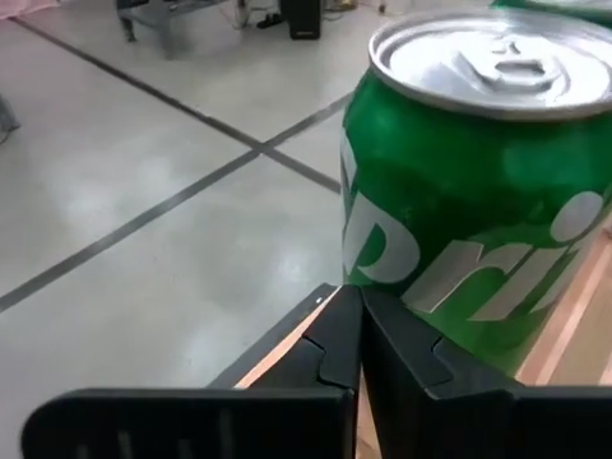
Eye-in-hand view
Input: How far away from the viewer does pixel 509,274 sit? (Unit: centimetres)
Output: ~9.8 cm.
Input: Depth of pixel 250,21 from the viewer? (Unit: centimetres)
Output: ~355.3 cm.
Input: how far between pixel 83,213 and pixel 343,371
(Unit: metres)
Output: ~2.067 m.
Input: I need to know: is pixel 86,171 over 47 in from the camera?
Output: Yes.
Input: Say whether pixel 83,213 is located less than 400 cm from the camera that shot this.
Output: Yes.
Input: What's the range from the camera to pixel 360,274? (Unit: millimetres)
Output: ~118 mm.
